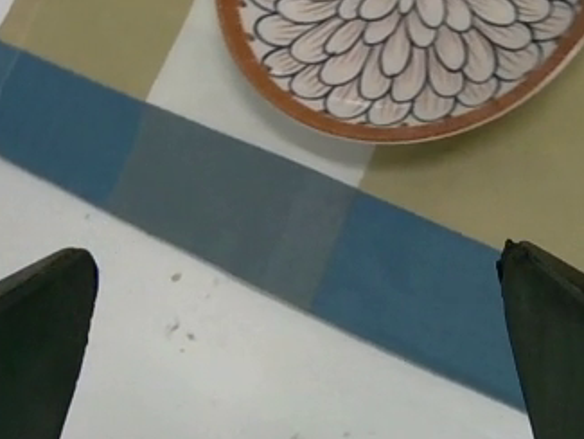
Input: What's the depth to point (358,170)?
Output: 36 centimeters.
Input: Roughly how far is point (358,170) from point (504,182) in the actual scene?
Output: 7 centimeters.
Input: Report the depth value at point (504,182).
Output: 34 centimeters.
